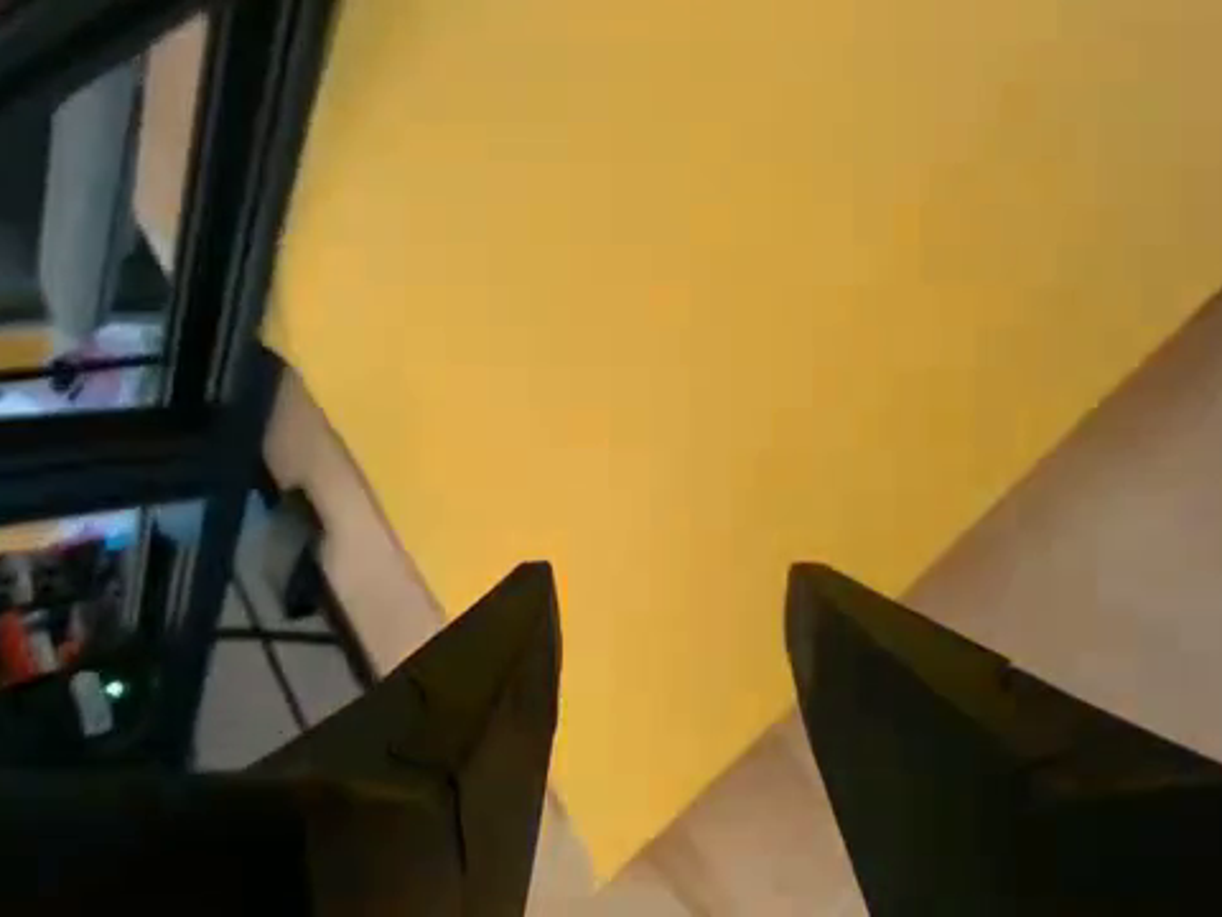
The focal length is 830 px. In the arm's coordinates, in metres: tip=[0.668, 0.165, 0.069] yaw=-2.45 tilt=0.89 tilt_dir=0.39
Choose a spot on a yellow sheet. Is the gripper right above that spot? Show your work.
Yellow sheet: at (742, 255)
Where the gripper would land: (902, 545)
Offset right in the image ≈ -0.033 m
Offset up in the image ≈ 0.052 m
Image right, in the arm's axes = (cos(yaw), sin(yaw)) = (cos(-2.45), sin(-2.45)) = (-0.770, -0.638)
Image up, in the arm's axes = (-sin(yaw), cos(yaw)) = (0.638, -0.770)
Move = offset right × image right + offset up × image up = -0.033 × (-0.770, -0.638) + 0.052 × (0.638, -0.770) = (0.059, -0.019) m
Target = tip + move = (0.668, 0.165) + (0.059, -0.019) = (0.727, 0.146) m
Length of the move = √(0.059² + (-0.019)²) = 0.062 m
Lined up (within 0.02 m)? 0.062 ≥ 0.02, so no
